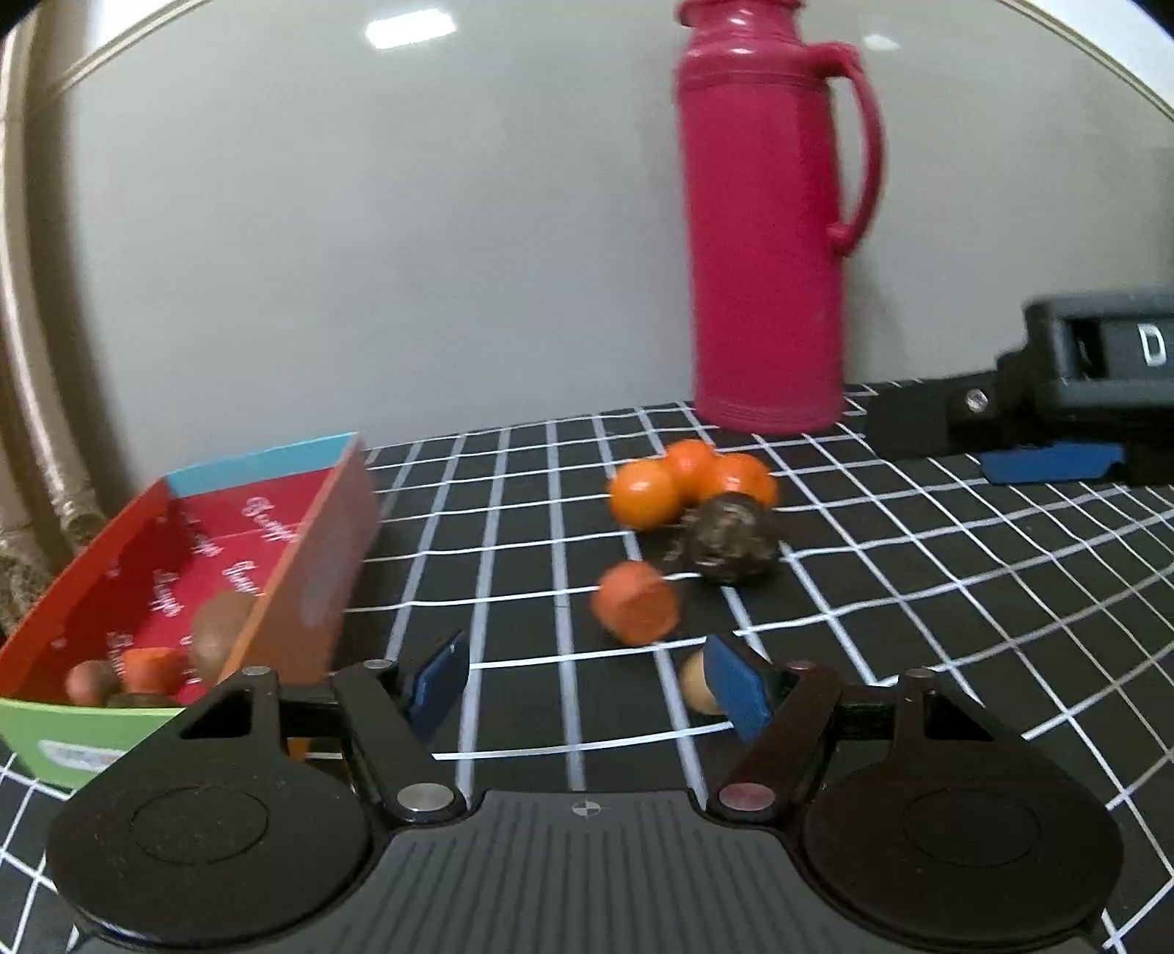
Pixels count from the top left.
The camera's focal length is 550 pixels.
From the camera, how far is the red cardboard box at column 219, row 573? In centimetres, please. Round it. 30 centimetres.
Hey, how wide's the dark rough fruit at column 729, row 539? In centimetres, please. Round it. 5 centimetres.
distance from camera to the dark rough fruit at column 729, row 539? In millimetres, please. 242 millimetres.
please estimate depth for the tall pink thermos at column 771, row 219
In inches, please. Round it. 13 inches.
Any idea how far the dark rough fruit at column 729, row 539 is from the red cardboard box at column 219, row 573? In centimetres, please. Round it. 31 centimetres.
